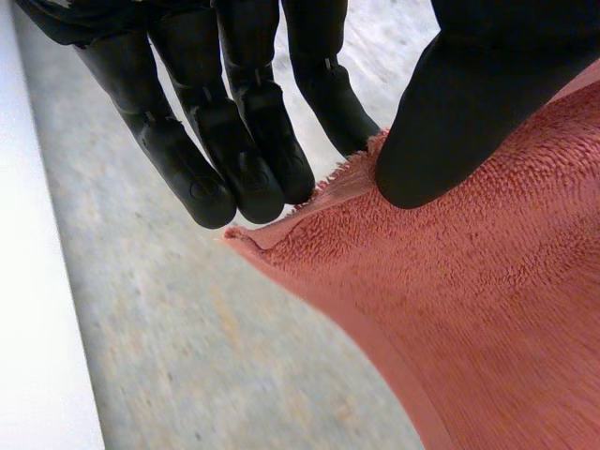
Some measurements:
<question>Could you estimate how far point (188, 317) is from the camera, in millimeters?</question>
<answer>609 mm</answer>
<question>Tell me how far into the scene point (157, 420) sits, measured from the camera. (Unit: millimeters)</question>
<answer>542 mm</answer>
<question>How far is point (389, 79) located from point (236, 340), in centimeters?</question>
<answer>58.2 cm</answer>
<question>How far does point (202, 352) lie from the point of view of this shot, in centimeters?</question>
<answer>58.1 cm</answer>
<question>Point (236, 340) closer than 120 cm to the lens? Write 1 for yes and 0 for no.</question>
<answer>1</answer>
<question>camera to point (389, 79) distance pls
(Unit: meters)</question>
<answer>0.746 m</answer>
